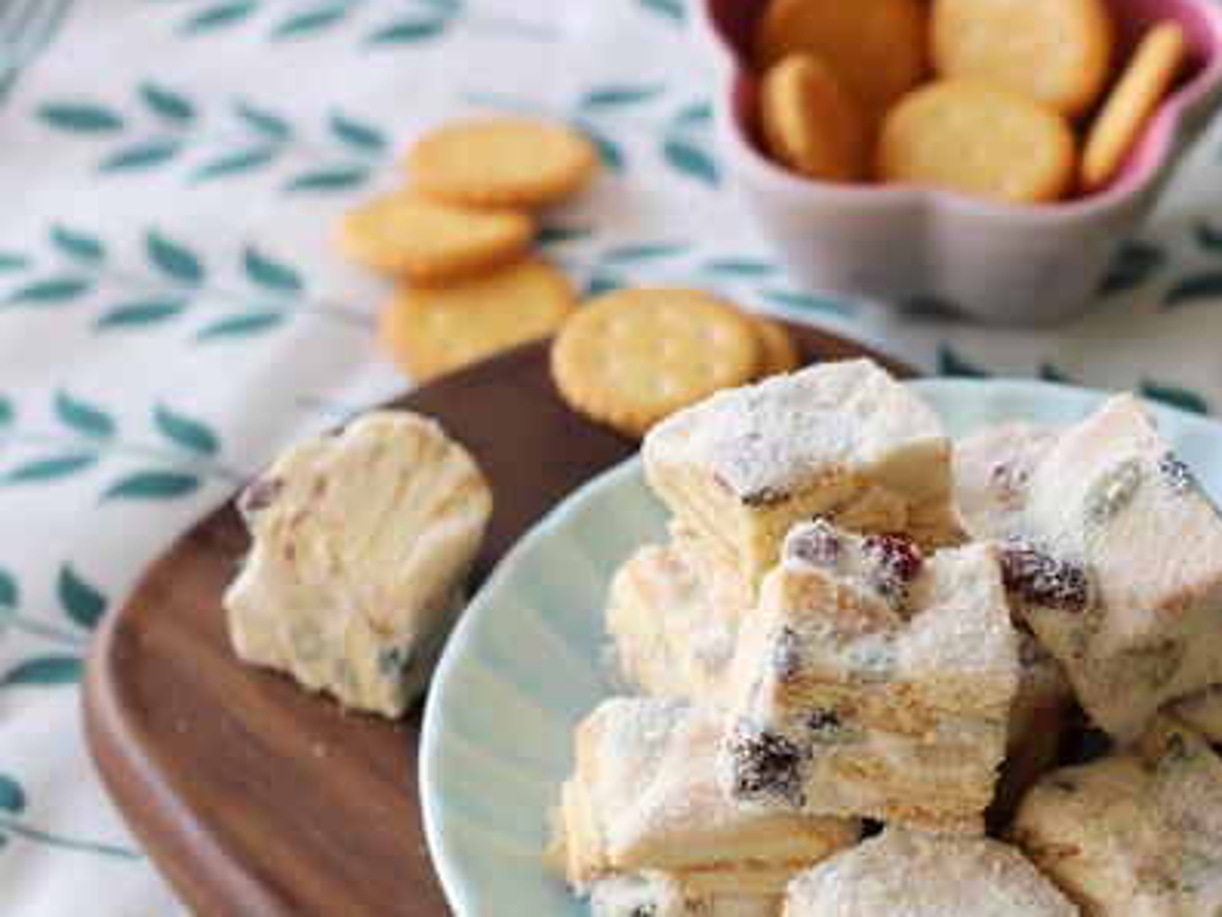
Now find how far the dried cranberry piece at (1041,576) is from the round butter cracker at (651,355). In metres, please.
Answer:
0.155 m
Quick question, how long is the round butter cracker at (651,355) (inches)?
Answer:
1.6 in
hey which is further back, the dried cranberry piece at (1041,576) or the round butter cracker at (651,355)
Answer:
the round butter cracker
